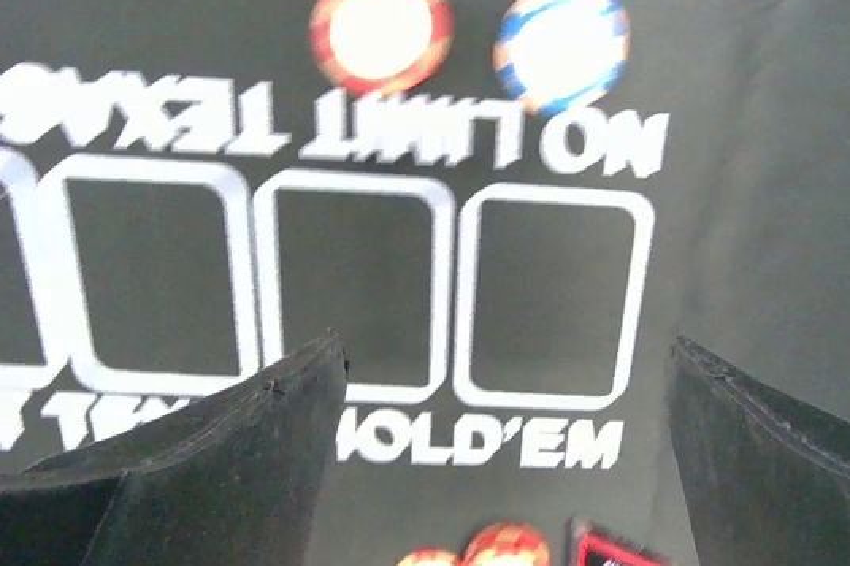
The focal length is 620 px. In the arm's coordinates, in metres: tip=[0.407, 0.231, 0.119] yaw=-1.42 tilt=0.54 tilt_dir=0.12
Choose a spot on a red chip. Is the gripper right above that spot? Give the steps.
Red chip: pixel (381, 26)
Where the gripper would land: (499, 238)
Offset right in the image ≈ -0.039 m
Offset up in the image ≈ 0.077 m
Image right, in the arm's axes = (cos(yaw), sin(yaw)) = (cos(-1.42), sin(-1.42)) = (0.150, -0.989)
Image up, in the arm's axes = (-sin(yaw), cos(yaw)) = (0.989, 0.150)
Move = offset right × image right + offset up × image up = -0.039 × (0.150, -0.989) + 0.077 × (0.989, 0.150) = (0.070, 0.050) m
Target = tip + move = (0.407, 0.231) + (0.070, 0.050) = (0.477, 0.281) m
Length of the move = √(0.070² + 0.050²) = 0.086 m
Lined up (within 0.02 m)? 0.086 ≥ 0.02, so no
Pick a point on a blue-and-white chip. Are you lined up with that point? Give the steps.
Blue-and-white chip: pixel (562, 42)
Where the gripper would land: (499, 238)
Offset right in the image ≈ 0.020 m
Offset up in the image ≈ 0.073 m
Image right, in the arm's axes = (cos(yaw), sin(yaw)) = (cos(-1.42), sin(-1.42)) = (0.150, -0.989)
Image up, in the arm's axes = (-sin(yaw), cos(yaw)) = (0.989, 0.150)
Move = offset right × image right + offset up × image up = 0.020 × (0.150, -0.989) + 0.073 × (0.989, 0.150) = (0.075, -0.009) m
Target = tip + move = (0.407, 0.231) + (0.075, -0.009) = (0.482, 0.222) m
Length of the move = √(0.075² + (-0.009)²) = 0.076 m
Lined up (within 0.02 m)? 0.076 ≥ 0.02, so no
